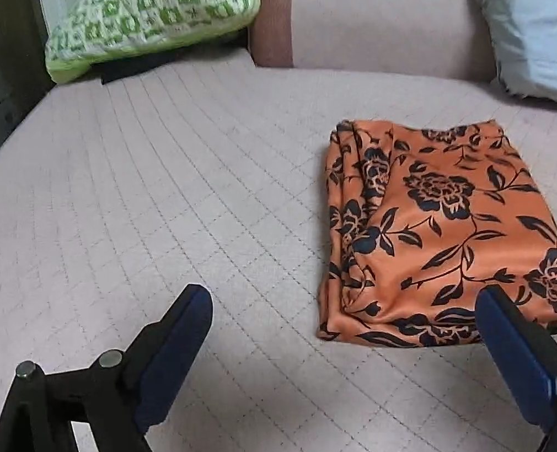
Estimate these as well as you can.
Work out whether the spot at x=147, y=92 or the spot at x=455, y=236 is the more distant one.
That's the spot at x=147, y=92.
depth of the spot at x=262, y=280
0.305 metres or so.
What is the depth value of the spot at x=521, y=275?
0.233 metres, roughly.
